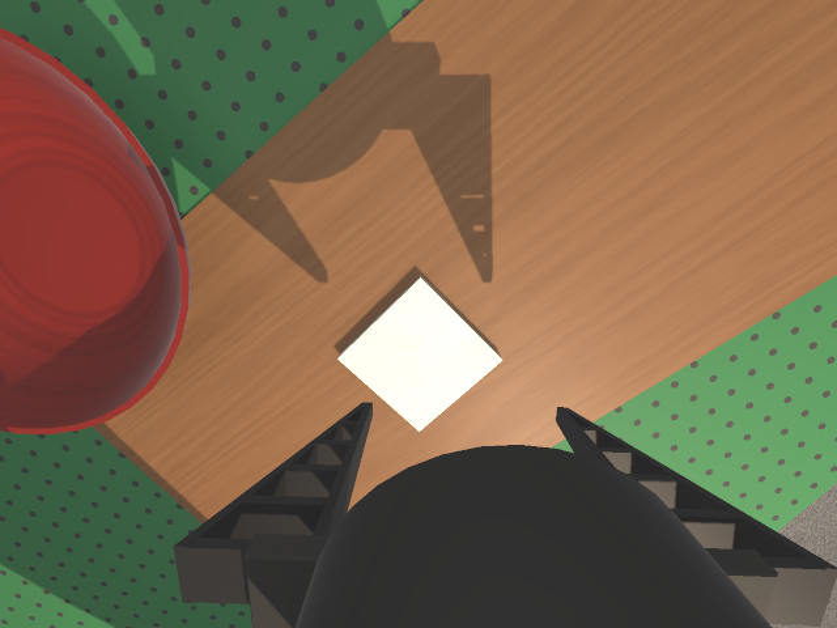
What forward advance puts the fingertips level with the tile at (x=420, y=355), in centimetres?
4.8cm
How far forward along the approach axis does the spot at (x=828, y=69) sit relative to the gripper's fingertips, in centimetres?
5.2cm
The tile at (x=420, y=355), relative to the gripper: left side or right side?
Left
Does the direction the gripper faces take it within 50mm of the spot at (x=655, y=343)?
No
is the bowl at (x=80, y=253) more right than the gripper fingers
No
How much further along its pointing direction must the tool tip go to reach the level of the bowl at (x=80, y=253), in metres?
0.045m
